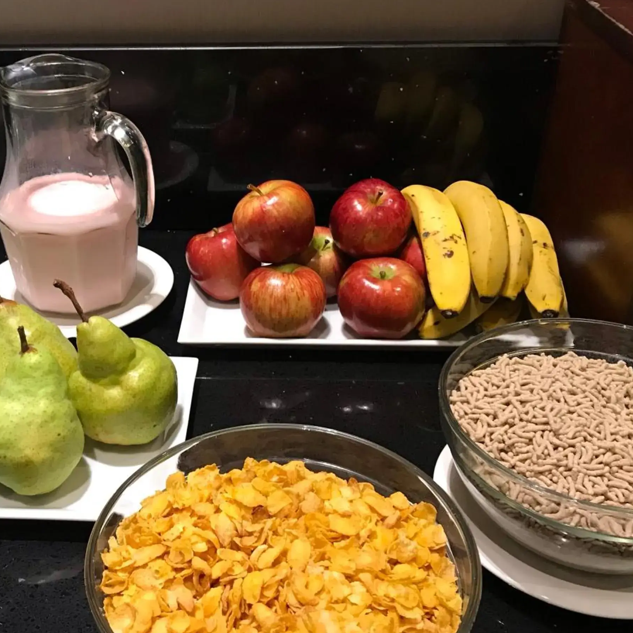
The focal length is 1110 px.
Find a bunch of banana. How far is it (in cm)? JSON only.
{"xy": [482, 259], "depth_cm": 91.3}
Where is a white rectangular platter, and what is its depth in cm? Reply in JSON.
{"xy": [325, 335], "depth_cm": 95.5}
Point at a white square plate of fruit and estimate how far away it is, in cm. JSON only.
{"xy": [369, 268], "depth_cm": 93.5}
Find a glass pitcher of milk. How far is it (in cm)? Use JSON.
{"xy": [68, 184], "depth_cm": 95.7}
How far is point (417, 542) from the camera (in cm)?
70.6
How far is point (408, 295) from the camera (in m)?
0.913
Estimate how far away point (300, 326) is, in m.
0.934
